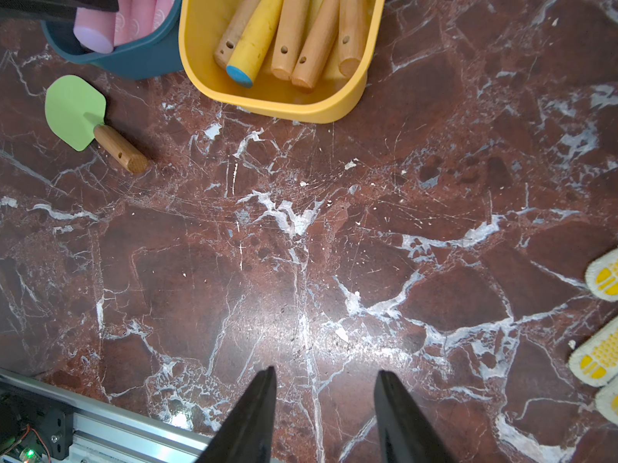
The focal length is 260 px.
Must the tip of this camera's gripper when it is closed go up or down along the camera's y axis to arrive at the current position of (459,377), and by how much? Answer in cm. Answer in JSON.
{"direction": "down", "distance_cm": 7.7}

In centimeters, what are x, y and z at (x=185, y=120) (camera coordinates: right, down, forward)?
(-13.9, -11.7, 30.5)

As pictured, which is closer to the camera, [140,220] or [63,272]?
[140,220]

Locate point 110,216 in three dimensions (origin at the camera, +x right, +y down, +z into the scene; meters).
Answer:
(-0.248, -0.018, 0.343)

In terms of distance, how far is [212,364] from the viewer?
313mm

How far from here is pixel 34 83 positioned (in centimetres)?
36.8

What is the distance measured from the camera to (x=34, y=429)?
0.382m

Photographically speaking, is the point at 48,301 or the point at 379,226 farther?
the point at 48,301

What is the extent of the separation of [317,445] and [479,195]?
0.951ft

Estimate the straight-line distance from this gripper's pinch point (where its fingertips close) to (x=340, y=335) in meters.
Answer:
0.181

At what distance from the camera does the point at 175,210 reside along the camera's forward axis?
0.314m

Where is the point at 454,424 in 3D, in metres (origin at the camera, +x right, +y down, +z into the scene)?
(0.140, 0.173, 0.240)

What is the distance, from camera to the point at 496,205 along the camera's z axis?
0.727 ft

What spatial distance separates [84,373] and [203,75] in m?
0.398

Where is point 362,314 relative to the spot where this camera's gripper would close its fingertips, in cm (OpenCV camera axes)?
(4.8, 2.7, 16.4)

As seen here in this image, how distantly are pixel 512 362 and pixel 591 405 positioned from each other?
0.067m

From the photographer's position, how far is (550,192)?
0.688 feet

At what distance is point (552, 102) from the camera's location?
0.206 m

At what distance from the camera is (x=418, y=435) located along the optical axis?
0.061 m

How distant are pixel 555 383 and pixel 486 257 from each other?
0.387 feet

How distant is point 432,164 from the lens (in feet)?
0.768

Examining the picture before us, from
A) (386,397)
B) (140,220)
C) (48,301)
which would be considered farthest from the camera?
(48,301)

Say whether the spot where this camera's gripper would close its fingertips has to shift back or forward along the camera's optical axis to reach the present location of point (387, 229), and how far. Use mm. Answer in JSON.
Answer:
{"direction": "forward", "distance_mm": 153}

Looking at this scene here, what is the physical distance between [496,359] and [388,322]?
99 millimetres

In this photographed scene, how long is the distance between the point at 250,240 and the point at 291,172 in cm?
8.3

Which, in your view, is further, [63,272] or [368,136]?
[63,272]

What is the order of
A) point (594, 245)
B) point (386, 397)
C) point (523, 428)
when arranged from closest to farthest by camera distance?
1. point (386, 397)
2. point (594, 245)
3. point (523, 428)
